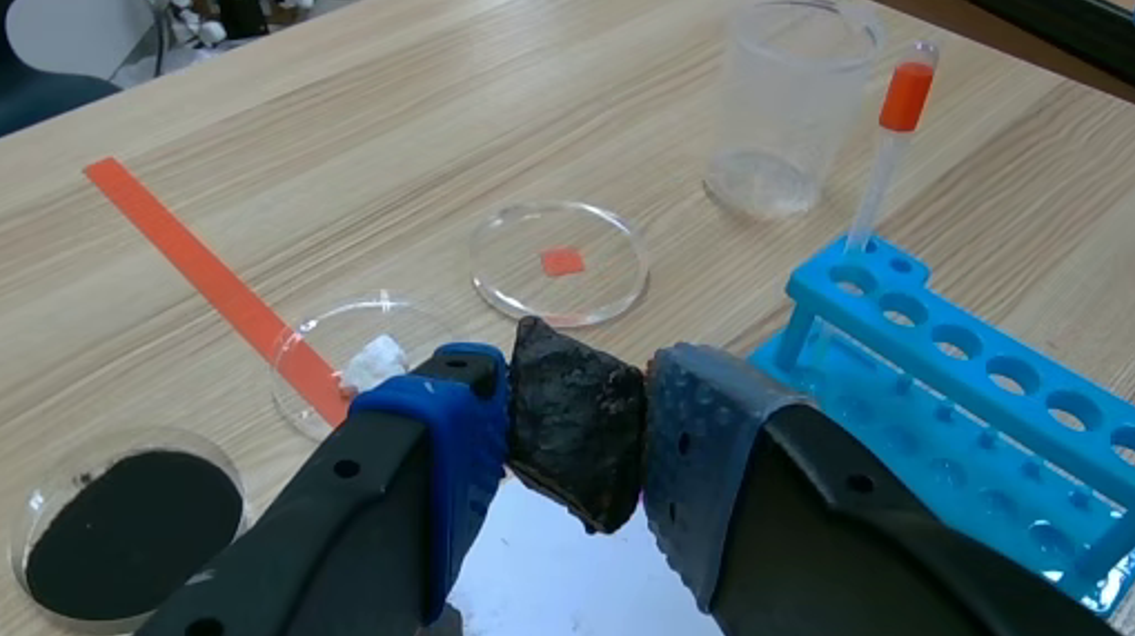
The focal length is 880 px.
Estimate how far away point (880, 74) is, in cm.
58.3
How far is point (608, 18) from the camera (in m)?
0.63
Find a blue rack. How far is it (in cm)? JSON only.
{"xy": [1055, 443], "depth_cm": 29.7}
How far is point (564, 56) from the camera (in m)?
0.59
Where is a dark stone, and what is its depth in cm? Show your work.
Position in the image: (575, 399)
Endpoints: (572, 512), (580, 344)
Size in the image = √((580 − 572)² + (512 − 344)²) = 168 px
Real size ≈ 2.9 cm
Distance from the camera = focal length × real size / size in the image = 880 × 2.9 / 168 = 15.2 cm
